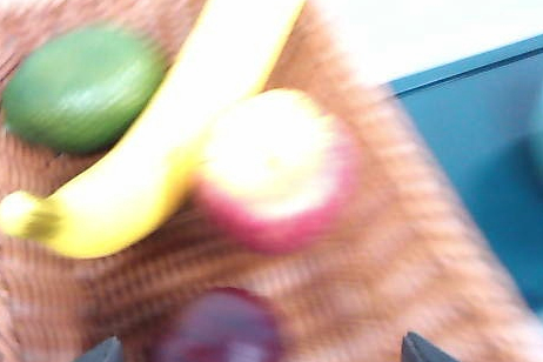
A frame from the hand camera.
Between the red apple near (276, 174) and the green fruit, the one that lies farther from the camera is the green fruit.
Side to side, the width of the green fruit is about 5.6cm.
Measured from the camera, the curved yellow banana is 22.7cm away.
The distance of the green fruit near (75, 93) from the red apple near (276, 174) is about 10.7cm.
